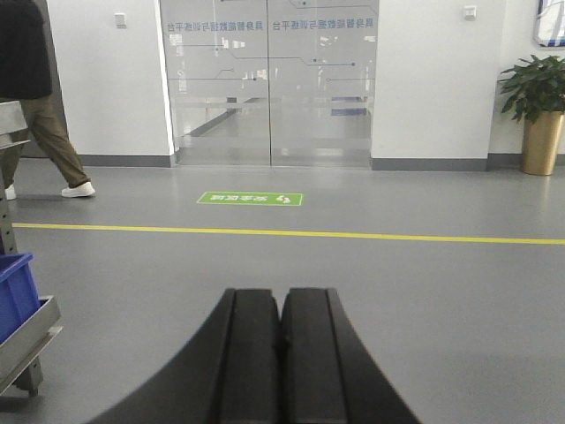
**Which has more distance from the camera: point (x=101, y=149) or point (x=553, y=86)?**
Farther: point (x=101, y=149)

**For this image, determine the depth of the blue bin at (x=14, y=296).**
Looks like 1.15 meters.

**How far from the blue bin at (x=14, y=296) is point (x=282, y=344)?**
roughly 1.27 meters

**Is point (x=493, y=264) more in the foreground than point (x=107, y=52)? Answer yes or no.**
yes

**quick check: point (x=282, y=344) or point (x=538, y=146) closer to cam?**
That would be point (x=282, y=344).

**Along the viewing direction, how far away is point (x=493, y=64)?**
Roughly 3.49 meters.

